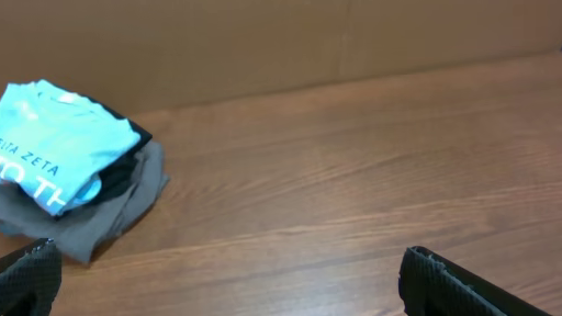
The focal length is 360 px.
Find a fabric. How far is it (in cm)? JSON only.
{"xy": [54, 137], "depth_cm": 56.8}
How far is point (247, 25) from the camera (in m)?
0.765
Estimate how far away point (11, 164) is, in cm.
53.5
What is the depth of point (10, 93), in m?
0.589
